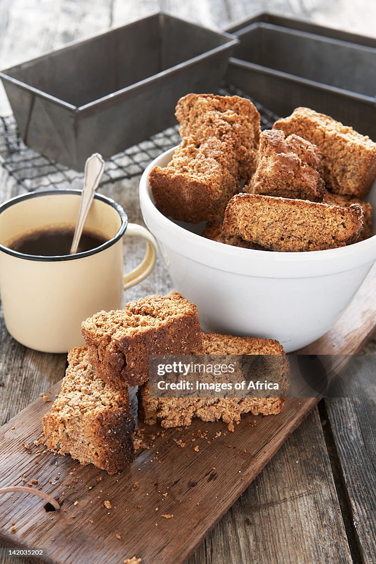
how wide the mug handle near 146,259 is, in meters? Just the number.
0.027
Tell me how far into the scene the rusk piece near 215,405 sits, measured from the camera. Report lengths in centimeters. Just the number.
58.1
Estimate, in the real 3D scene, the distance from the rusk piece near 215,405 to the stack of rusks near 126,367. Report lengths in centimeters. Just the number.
6.1
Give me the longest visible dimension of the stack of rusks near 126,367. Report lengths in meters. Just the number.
0.145
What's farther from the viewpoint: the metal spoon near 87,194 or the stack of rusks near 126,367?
metal spoon
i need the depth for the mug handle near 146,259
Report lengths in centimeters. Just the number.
68.7
